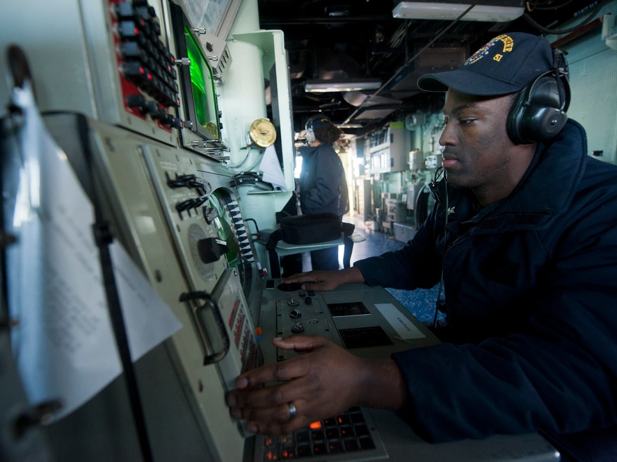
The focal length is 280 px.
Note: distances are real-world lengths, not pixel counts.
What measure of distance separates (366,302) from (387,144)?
5.26 metres

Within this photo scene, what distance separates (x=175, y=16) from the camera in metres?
0.76

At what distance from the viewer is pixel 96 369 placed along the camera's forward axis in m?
0.31

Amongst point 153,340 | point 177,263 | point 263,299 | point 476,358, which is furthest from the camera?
point 263,299

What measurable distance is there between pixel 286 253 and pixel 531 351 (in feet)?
4.05

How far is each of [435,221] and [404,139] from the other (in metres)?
4.90

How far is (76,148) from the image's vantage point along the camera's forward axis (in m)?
0.34

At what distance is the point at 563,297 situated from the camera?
59 cm

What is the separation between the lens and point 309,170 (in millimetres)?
3160

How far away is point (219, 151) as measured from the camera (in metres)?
1.10

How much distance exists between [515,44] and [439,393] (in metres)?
1.03

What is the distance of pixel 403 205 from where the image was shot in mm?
5527

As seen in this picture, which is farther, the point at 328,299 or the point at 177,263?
the point at 328,299

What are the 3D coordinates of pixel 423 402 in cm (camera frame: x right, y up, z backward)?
(22, -33, -53)

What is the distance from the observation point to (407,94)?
3.78 m

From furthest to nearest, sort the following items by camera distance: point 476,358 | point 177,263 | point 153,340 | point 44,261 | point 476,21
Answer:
point 476,21 > point 476,358 > point 177,263 > point 153,340 > point 44,261

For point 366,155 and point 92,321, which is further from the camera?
point 366,155

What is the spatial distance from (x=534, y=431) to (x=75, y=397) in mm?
763

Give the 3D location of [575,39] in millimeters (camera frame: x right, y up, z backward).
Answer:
(2568, 1841, -2691)

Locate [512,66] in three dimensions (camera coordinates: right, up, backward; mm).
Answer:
(629, 509, -861)

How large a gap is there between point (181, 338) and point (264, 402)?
19 cm

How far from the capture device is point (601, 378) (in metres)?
0.52

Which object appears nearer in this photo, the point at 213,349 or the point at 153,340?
the point at 153,340
